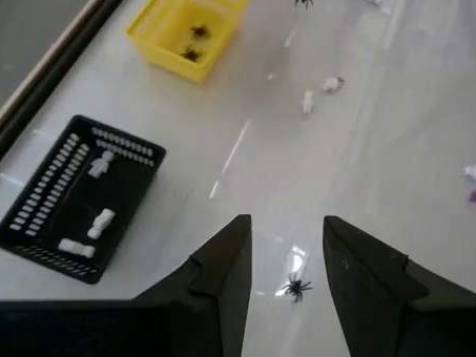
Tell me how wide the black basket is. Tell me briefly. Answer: Close to 0.108 m.
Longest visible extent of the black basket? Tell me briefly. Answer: close to 0.155 m
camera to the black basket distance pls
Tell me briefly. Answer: The camera is 0.391 m from the black basket.
